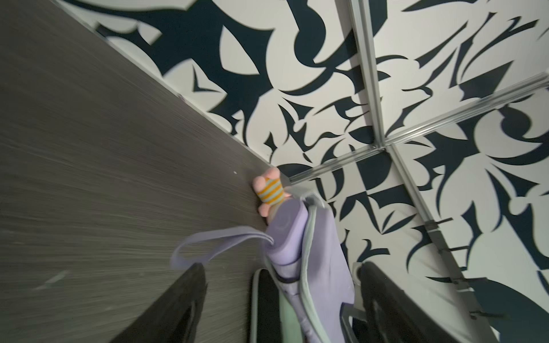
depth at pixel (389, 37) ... 45.4 centimeters
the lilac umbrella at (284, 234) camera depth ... 17.6 centimeters
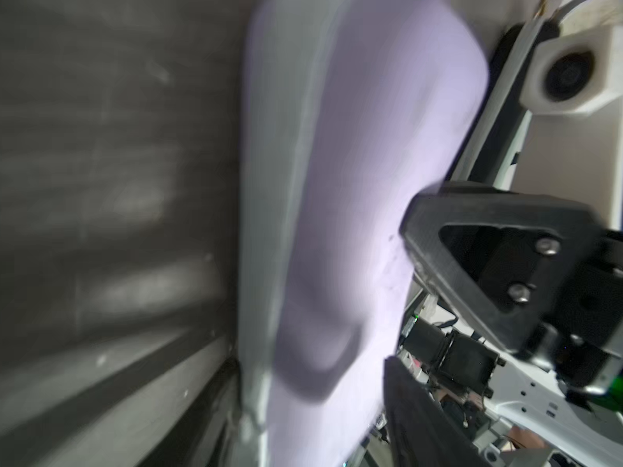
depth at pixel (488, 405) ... 36.2 centimeters
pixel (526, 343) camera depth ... 10.4 centimeters
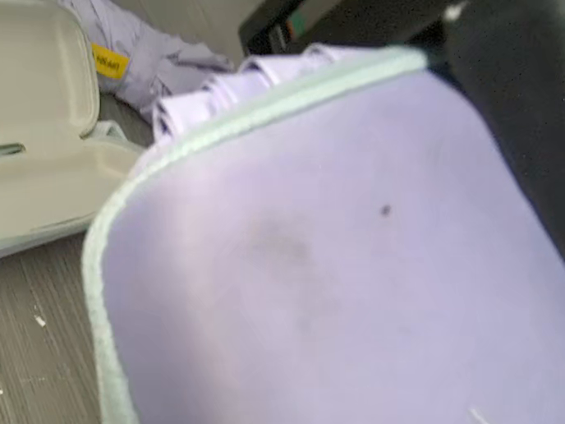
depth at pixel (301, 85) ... 10.0 centimeters
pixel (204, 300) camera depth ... 7.9 centimeters
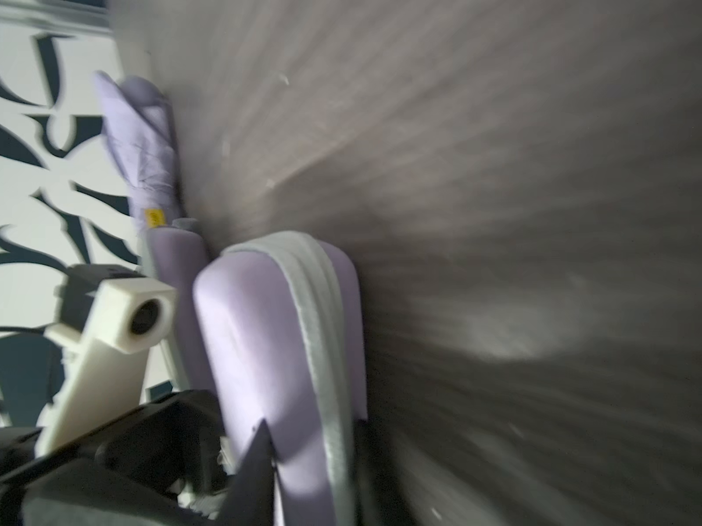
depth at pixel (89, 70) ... 49.7 centimeters
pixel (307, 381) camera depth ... 7.5 centimeters
